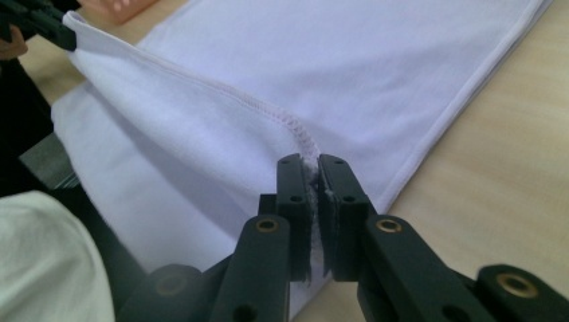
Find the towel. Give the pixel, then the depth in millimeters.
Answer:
(336, 61), 243 millimeters

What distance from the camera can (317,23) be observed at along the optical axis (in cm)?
28.8

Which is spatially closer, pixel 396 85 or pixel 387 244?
pixel 387 244

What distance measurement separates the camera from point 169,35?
1.192 ft

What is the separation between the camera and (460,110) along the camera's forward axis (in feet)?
0.61

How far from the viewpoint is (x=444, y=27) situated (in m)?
0.24

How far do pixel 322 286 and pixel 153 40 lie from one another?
0.36 metres

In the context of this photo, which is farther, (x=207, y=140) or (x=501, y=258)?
(x=207, y=140)

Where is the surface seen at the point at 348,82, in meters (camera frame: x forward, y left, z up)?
(0.227, -0.050, 0.061)

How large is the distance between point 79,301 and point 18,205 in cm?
13.4

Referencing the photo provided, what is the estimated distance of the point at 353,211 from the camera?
75 millimetres

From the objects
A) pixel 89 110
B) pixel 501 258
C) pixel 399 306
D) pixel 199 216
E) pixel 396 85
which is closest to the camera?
pixel 399 306

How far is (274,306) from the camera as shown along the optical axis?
47 mm

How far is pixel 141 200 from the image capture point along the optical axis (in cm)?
20.7

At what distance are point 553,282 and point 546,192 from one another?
0.148 feet

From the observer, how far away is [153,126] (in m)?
0.21

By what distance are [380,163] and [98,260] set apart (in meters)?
0.25

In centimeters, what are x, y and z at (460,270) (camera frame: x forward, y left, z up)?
(13.3, -8.1, -5.0)
